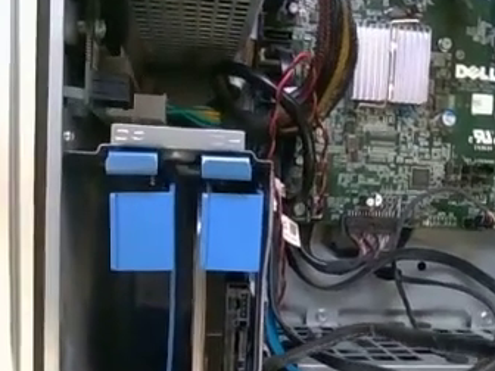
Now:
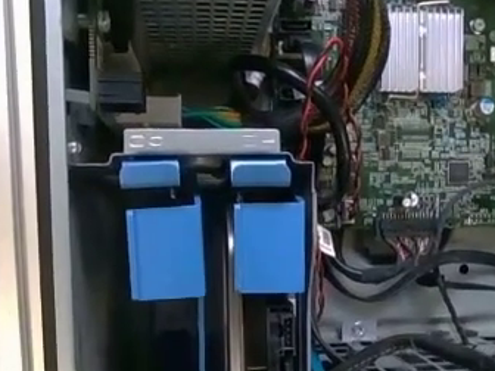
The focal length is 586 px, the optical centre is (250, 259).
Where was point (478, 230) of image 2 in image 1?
[435, 231]
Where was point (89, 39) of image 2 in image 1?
[86, 44]
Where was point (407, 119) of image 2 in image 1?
[375, 126]
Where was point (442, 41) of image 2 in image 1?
[411, 57]
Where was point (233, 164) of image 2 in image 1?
[203, 159]
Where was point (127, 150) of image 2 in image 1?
[113, 142]
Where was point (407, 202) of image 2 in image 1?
[371, 202]
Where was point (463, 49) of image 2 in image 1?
[429, 65]
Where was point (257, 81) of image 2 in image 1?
[239, 84]
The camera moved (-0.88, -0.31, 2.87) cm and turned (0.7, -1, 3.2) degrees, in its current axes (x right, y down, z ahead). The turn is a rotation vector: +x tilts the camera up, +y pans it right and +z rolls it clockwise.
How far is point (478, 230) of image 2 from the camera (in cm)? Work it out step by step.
Same point in image 1: (435, 231)
Lens distortion: small
Without the rotation = (435, 231) rotated by (-0.7, 1, -3.2) degrees = (445, 227)
Shift in x = 445 − 478 = -33 px
Pixels from centre = 445 − 250 = 195 px
Depth = (focal length × move right − pixels from centre × move ahead) ÷ shift = (586 × (-0.88) − 195 × 2.87) ÷ (-33) = (-515.68 − 559.65) ÷ (-33) = -1075.33 ÷ (-33) = 32.6 cm
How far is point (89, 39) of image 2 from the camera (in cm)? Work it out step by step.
Same point in image 1: (86, 44)
Lens distortion: small
Without the rotation = (86, 44) rotated by (-0.7, 1, -3.2) degrees = (86, 62)
Shift in y = 62 − 39 = 23 px
Pixels from centre = 62 − 259 = -197 px
Depth = (focal length × move down − pixels from centre × move ahead) ÷ shift = (586 × (-0.31) − (-197) × 2.87) ÷ 23 = (-181.66 − (-565.39)) ÷ 23 = 383.73 ÷ 23 = 16.7 cm
